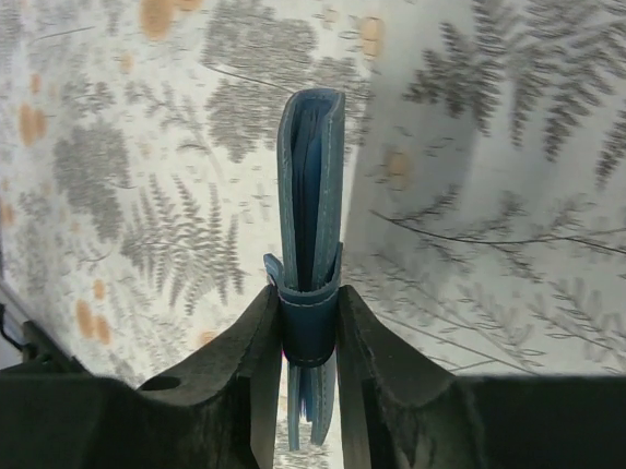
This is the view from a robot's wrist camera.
**Roughly how far is the point at (x=163, y=216) from the point at (x=141, y=60) in the actual scene?**
11.1cm

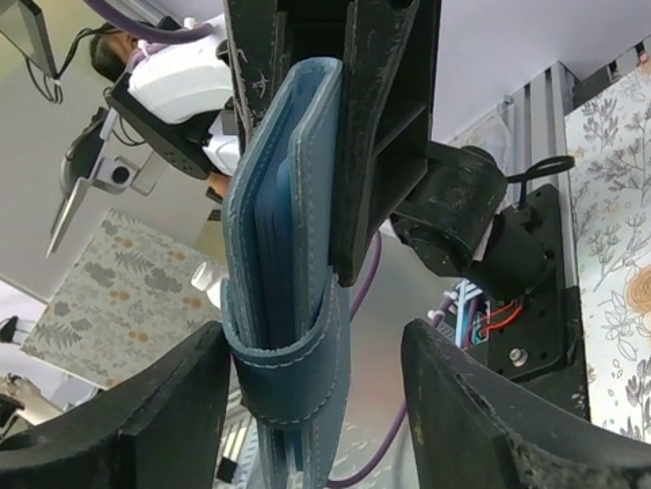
**Roughly how far is the point at (x=309, y=25) from the point at (x=543, y=179) in the actual scene?**
44.7cm

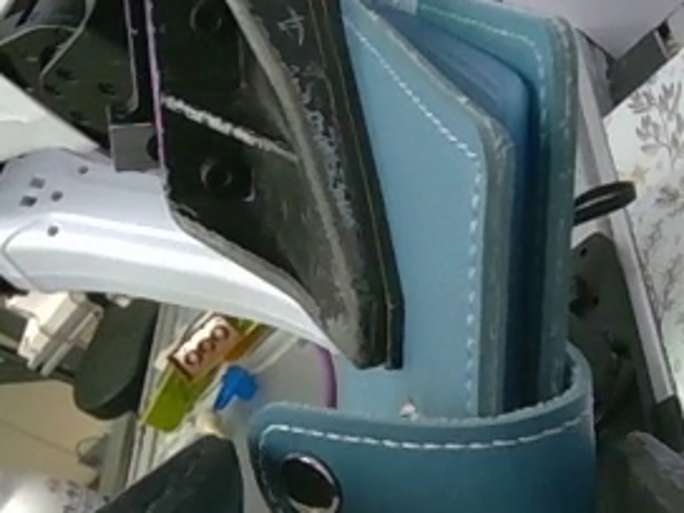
**Roughly how far is the point at (x=393, y=222) from the point at (x=59, y=119) in the actual scene?**
28.4cm

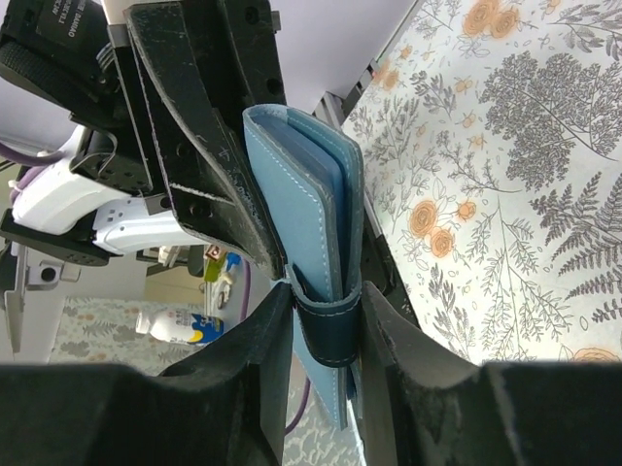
**Roughly how far is the point at (x=207, y=101) from the point at (x=338, y=438) in the actual scene?**
39.8cm

